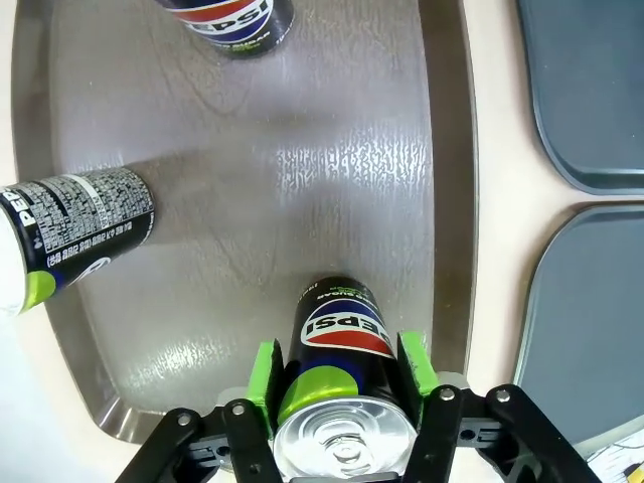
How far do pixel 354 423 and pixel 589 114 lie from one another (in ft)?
0.791

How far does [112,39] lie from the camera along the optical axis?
17.8 cm

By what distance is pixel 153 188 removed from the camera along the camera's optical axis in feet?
0.676

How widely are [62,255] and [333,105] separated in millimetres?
155

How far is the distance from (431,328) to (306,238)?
0.336 feet

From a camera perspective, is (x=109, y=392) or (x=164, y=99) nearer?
(x=164, y=99)

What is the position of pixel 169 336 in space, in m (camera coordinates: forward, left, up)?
(0.236, 0.107, -0.063)

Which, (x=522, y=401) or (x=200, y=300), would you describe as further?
(x=200, y=300)

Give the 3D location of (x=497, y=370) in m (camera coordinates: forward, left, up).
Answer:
(0.244, -0.133, -0.094)

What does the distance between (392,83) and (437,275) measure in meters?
0.119

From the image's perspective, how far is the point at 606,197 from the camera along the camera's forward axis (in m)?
0.206

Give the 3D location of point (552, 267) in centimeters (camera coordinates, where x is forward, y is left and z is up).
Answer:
(22.0, -16.2, -1.4)

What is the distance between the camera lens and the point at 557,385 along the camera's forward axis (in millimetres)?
251

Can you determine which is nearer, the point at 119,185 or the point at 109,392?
the point at 119,185

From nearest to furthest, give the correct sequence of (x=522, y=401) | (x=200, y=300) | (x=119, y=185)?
(x=522, y=401), (x=119, y=185), (x=200, y=300)

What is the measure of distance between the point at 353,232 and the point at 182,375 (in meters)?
0.163

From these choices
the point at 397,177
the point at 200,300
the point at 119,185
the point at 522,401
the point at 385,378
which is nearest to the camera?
the point at 522,401

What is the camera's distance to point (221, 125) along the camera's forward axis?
0.642 ft

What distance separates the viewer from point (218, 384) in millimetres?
247

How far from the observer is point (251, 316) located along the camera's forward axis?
0.230m

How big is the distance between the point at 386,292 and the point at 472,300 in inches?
2.10

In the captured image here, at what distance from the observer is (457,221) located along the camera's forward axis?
202 mm

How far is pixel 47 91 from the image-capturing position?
0.606 feet
